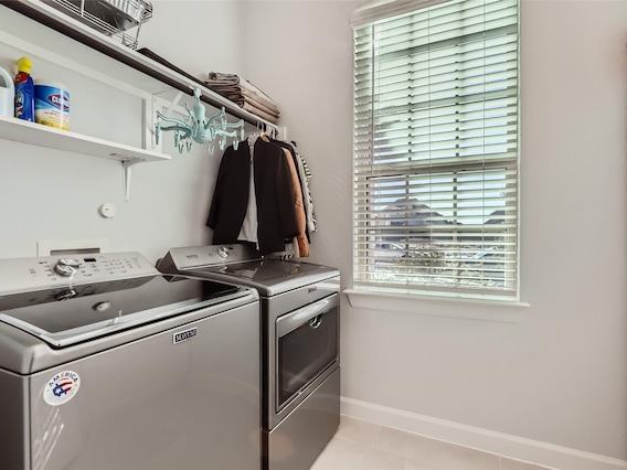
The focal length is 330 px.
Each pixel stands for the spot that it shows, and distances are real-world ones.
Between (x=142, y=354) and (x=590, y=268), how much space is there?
1.92 metres

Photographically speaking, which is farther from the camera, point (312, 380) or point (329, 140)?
point (329, 140)

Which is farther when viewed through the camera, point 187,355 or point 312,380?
point 312,380

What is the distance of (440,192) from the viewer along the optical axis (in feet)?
6.08

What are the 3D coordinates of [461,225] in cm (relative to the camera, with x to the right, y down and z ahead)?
(84, -5, 180)

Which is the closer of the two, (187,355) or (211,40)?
(187,355)

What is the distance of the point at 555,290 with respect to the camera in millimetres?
1598

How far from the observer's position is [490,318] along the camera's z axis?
171 cm

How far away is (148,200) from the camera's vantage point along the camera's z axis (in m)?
1.70

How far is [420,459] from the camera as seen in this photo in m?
1.70

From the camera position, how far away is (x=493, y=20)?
171 cm

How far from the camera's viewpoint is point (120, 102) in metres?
1.54

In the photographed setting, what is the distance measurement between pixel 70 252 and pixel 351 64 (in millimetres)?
1853

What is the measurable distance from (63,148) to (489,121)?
202 centimetres

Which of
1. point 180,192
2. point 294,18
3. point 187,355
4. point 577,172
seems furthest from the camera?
point 294,18

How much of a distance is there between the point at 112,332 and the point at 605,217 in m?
2.03

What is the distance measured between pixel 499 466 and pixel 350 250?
138cm

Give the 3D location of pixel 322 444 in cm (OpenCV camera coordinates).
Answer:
(5, 114, 177)

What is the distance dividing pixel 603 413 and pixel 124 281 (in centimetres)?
227

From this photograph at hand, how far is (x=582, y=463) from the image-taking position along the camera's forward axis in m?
1.55

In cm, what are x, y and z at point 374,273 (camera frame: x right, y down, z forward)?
(39, 24, 206)

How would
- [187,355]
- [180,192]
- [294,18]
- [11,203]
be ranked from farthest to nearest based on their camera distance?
[294,18], [180,192], [11,203], [187,355]

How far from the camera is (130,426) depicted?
868mm
